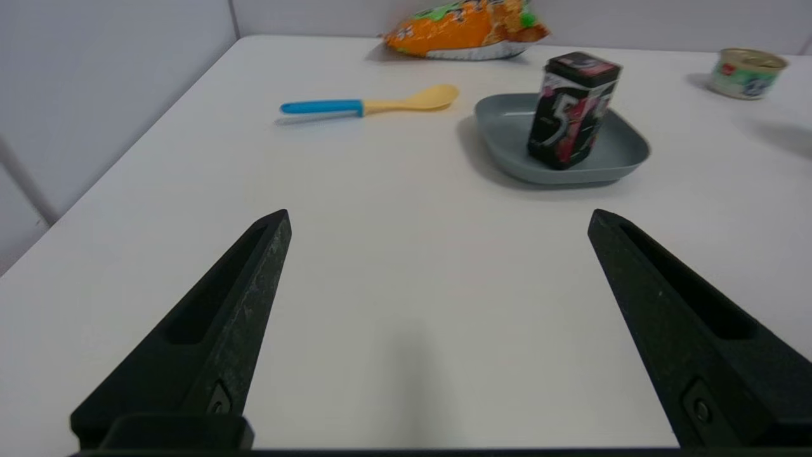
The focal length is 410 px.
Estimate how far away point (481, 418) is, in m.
0.18
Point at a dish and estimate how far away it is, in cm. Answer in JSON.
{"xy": [507, 121], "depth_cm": 39.2}
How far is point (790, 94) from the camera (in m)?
0.48
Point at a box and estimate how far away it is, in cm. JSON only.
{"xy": [572, 109], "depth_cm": 29.9}
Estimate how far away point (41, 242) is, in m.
0.26
